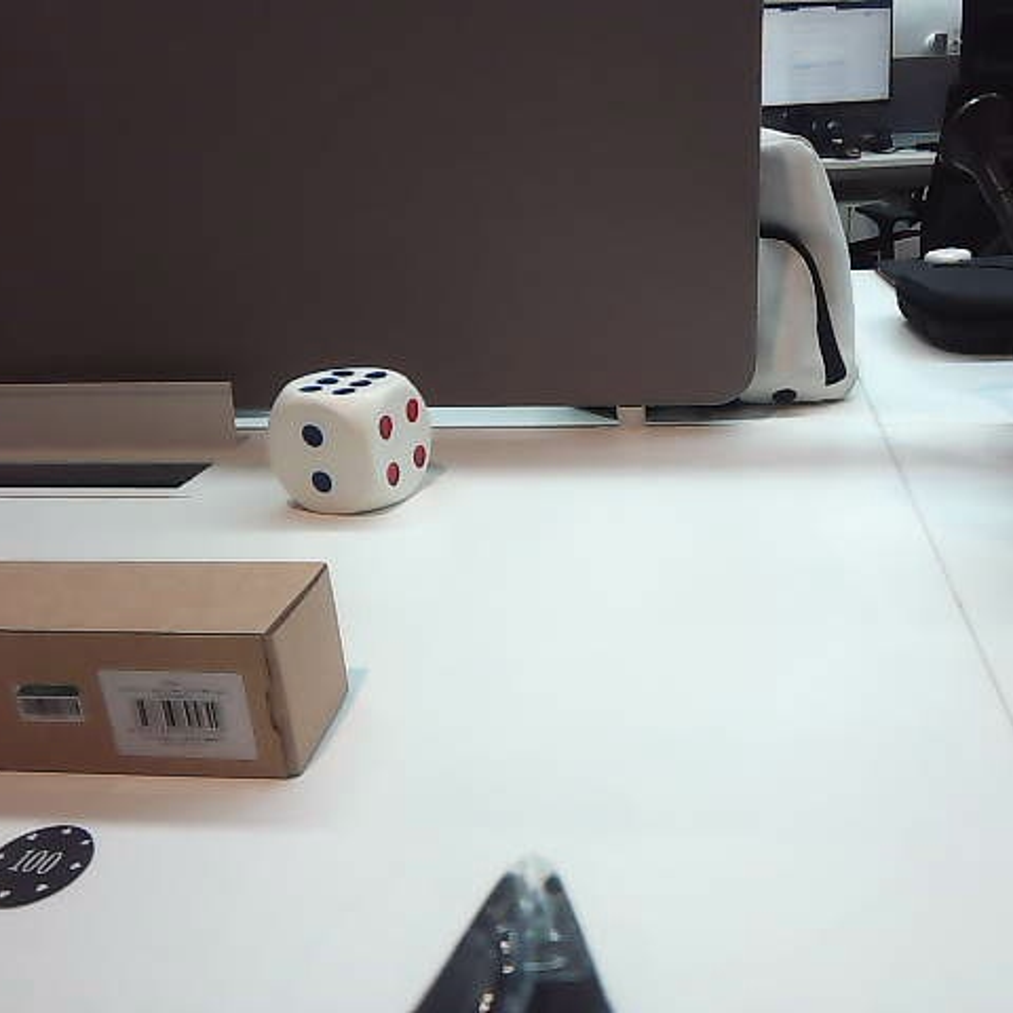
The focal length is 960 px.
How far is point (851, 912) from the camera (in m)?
0.316
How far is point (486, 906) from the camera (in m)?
0.324
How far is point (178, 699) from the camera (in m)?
0.381
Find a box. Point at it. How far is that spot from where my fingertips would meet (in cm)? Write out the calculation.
Where the fingertips would meet: at (530, 877), depth ~ 9.6 cm
Box: at (74, 665), depth ~ 38.0 cm
Ahead = object depth - fingertip depth = 38.0 - 9.6 = 28.4 cm
Right of the fingertips ~ -20.6 cm
Down from the fingertips ~ 2.7 cm
Distance = sqrt(ahead**2 + right**2 + down**2) = sqrt(28.4**2 + (-20.6)**2 + 2.7**2) = 35.2 cm
